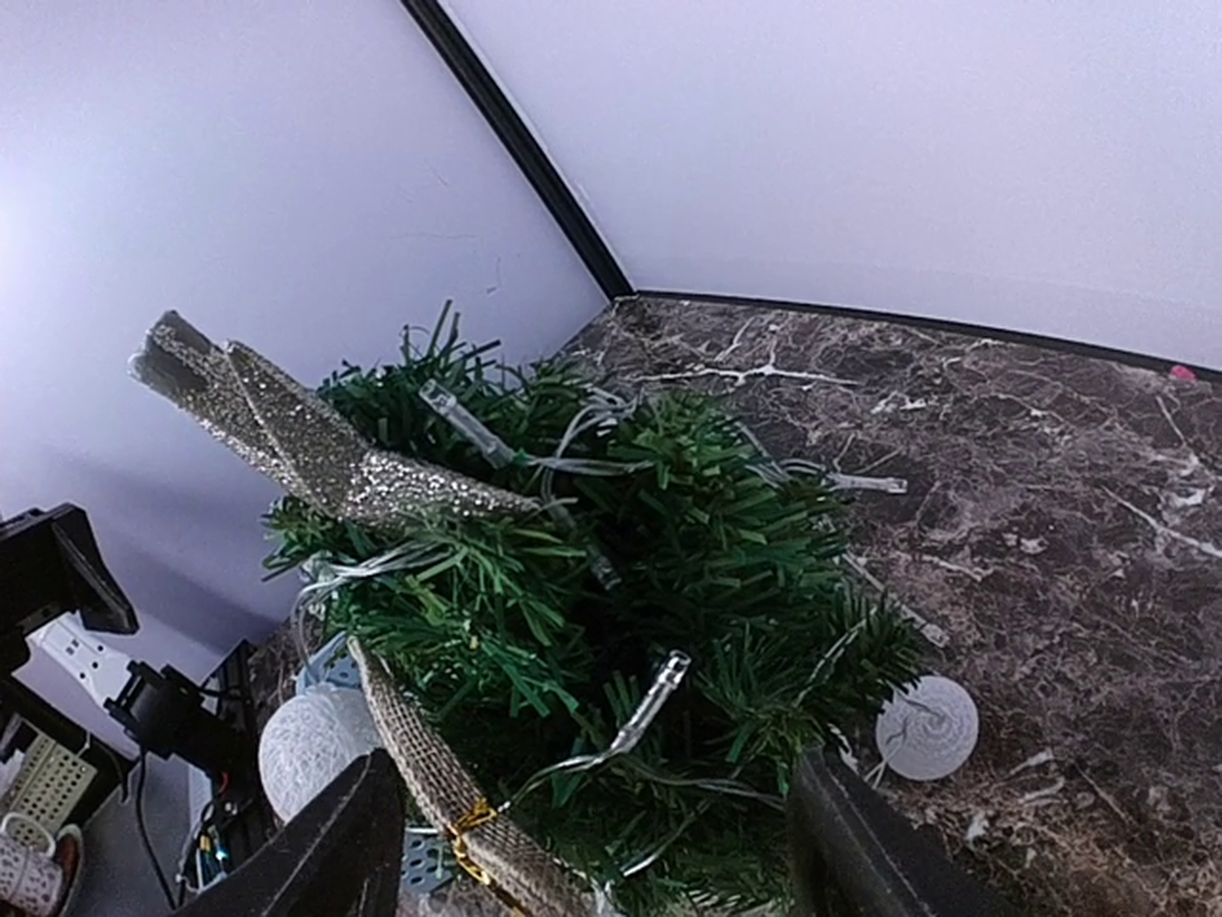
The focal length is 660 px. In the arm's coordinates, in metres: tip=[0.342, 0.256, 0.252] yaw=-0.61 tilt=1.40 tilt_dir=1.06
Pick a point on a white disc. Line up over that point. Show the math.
White disc: pixel (927, 730)
Spot straight below the gripper: (756, 893)
Offset right in the picture: about 0.056 m
Offset up in the picture: about 0.084 m
Picture right, in the arm's axes = (cos(yaw), sin(yaw)) = (cos(-0.61), sin(-0.61)) = (0.820, -0.573)
Picture up, in the arm's axes = (-sin(yaw), cos(yaw)) = (0.573, 0.820)
Move = offset right * picture right + offset up * picture up = 0.056 * (0.820, -0.573) + 0.084 * (0.573, 0.820) = (0.094, 0.037) m
Goal = tip + move = (0.342, 0.256) + (0.094, 0.037) = (0.436, 0.293) m
Distance to move = sqrt(0.094^2 + 0.037^2) = 0.101 m
Already lined up (within 0.02 m)? 0.101 >= 0.02, so no
